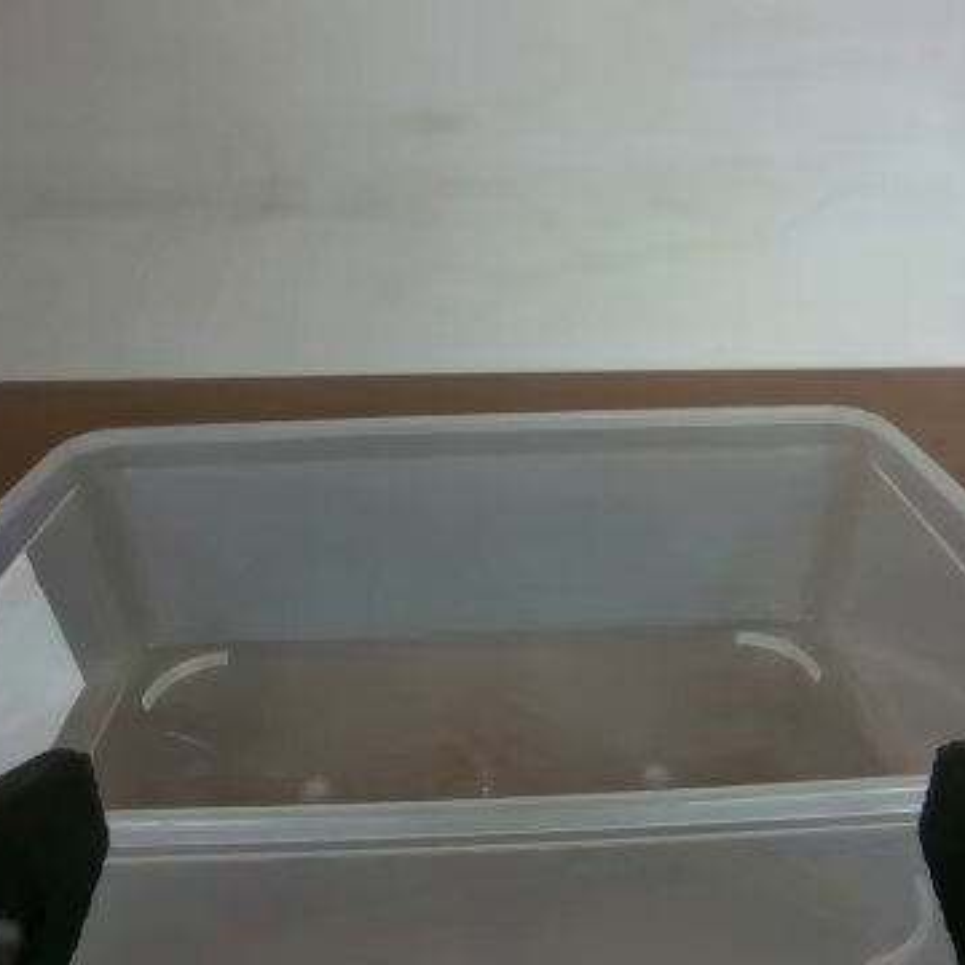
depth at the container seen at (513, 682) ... 351 mm
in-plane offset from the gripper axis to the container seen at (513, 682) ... left by 4 mm / down by 153 mm
